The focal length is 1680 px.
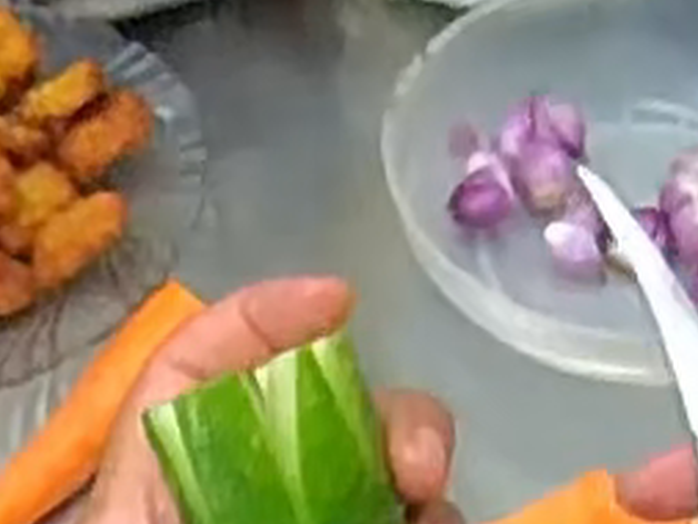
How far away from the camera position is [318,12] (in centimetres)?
69.8

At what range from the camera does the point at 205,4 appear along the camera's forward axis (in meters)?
0.688

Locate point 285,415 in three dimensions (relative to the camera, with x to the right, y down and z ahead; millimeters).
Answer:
(-10, 25, 275)

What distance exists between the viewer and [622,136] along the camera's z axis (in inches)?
25.26

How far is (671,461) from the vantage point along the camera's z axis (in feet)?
0.906

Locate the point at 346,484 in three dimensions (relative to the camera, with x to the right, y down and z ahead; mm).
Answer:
(0, 36, 276)

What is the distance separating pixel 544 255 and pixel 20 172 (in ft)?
0.611

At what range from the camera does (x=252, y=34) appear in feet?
2.290

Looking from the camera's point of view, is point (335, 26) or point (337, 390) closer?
point (337, 390)

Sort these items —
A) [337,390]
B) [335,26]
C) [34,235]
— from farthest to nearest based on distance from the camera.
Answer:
[335,26] > [34,235] > [337,390]

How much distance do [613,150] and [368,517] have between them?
1.280ft

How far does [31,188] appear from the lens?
594 millimetres

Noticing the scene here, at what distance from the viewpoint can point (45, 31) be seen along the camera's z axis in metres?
0.654

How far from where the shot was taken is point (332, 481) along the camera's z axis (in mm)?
275

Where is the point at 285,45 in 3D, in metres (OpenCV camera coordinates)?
(-0.027, -0.091, 0.702)

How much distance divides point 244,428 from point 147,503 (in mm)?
26

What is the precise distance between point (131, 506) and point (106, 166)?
0.326 meters

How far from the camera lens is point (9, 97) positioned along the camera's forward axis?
617mm

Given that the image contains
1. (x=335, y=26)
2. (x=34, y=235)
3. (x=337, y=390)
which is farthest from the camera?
(x=335, y=26)

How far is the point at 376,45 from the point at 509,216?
0.137m

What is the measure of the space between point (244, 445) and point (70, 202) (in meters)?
0.322
